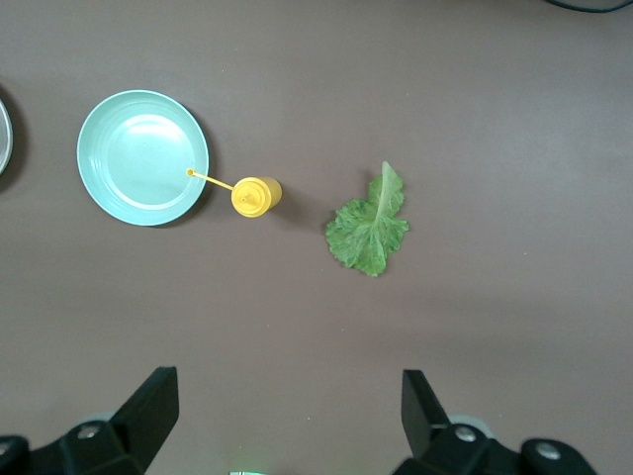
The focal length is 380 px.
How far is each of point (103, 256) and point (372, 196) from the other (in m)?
0.443

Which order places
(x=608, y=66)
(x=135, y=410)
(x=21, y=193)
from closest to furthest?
(x=135, y=410) < (x=608, y=66) < (x=21, y=193)

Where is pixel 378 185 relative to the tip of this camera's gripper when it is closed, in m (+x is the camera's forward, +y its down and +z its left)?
(0.414, -0.141, -0.100)

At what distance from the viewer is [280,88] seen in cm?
57.1

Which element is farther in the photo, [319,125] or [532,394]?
[532,394]

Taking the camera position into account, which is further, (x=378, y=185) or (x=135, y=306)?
(x=135, y=306)

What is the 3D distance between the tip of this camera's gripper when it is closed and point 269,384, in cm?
52.2

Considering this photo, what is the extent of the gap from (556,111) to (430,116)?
0.187m

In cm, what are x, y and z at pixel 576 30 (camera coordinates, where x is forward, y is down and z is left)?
(54.9, -30.2, -37.2)

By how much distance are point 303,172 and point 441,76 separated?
0.818 ft

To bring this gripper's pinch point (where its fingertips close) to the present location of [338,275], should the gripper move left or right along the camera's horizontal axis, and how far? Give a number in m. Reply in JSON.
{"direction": "right", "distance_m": 0.042}

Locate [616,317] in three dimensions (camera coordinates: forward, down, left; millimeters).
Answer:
(613, 126, -482)

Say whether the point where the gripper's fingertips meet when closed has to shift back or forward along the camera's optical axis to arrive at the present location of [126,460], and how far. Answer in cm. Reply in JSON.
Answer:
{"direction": "back", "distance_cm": 7.4}

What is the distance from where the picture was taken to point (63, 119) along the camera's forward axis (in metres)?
0.585

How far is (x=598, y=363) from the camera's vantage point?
0.626 metres

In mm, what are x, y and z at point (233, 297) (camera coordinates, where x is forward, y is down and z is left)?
(623, 95, 139)

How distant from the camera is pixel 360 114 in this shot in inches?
22.62

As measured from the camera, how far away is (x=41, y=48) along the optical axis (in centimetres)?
57.0

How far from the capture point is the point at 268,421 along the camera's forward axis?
2.154 feet

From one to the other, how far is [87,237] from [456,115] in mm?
609

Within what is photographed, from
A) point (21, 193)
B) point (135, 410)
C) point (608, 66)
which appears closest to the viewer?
point (135, 410)

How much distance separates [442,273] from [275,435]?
15.71 inches

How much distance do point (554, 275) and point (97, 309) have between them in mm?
747

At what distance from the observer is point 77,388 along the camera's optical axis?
2.149 ft

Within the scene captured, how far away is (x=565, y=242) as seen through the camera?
0.597 metres

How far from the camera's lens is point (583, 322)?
2.021 feet

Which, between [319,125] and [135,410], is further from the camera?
[319,125]
